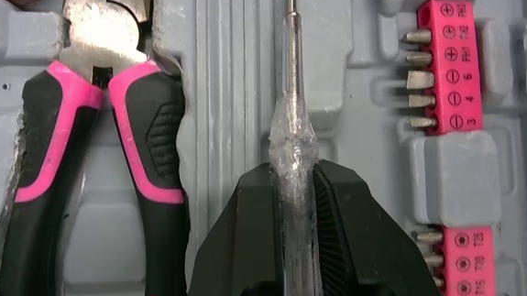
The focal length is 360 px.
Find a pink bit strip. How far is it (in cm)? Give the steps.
Pixel: (79, 93)
Opposite edges: (49, 187), (77, 74)
Apparent size = √((77 - 49)² + (187 - 74)²) = 116 px
Actual size ≈ 3.5 cm
Distance = focal length · actual size / apparent size = 360 · 3.5 / 116 = 10.9 cm
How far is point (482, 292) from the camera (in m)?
0.111
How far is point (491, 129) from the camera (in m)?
0.125
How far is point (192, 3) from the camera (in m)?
0.118
